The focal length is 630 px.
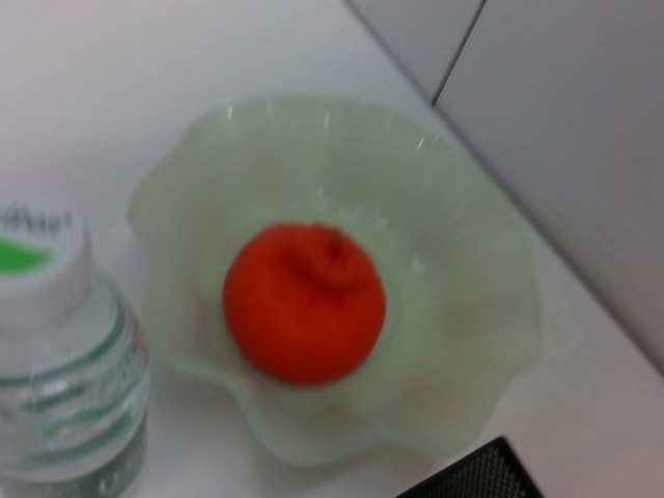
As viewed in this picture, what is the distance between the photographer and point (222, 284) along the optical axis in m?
0.35

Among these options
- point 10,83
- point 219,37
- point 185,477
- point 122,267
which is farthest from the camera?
point 219,37

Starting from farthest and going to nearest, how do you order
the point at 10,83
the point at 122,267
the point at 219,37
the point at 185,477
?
the point at 219,37, the point at 10,83, the point at 122,267, the point at 185,477

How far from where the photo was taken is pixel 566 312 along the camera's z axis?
0.41m

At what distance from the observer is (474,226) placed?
15.27 inches

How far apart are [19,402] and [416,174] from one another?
27.1 centimetres

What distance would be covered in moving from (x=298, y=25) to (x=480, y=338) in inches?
11.53

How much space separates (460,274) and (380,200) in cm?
7.0

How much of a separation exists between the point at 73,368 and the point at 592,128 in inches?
12.92

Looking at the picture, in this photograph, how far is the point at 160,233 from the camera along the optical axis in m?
0.32

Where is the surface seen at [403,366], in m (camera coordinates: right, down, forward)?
(0.036, 0.066, 0.354)

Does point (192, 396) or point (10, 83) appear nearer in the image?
point (192, 396)

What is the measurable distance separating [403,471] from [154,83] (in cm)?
29.7

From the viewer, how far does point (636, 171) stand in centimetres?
37.3

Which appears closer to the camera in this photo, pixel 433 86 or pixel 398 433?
pixel 398 433

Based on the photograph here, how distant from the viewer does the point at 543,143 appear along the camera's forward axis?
0.42 m

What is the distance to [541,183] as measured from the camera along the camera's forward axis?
0.43m

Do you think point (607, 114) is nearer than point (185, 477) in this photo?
No

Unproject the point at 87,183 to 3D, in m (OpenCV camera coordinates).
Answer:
(-0.148, -0.040, 0.373)

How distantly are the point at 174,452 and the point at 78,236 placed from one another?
17.9 centimetres

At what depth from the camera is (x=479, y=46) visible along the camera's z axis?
0.44m

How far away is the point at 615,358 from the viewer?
402 millimetres

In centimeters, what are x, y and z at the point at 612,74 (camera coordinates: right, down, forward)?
(15.7, -10.1, 36.4)
